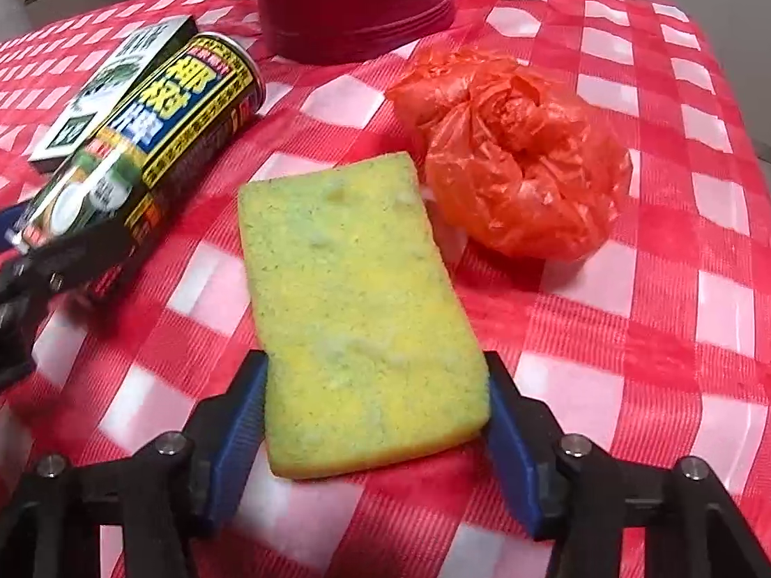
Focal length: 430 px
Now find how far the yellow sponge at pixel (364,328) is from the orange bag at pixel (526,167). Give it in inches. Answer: About 2.6 inches, straight-line.
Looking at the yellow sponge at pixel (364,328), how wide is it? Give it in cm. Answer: It's about 5.5 centimetres across.
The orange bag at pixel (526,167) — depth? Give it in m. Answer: It's 0.121 metres away.
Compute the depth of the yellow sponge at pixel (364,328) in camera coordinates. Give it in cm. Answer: Approximately 11.0 centimetres.
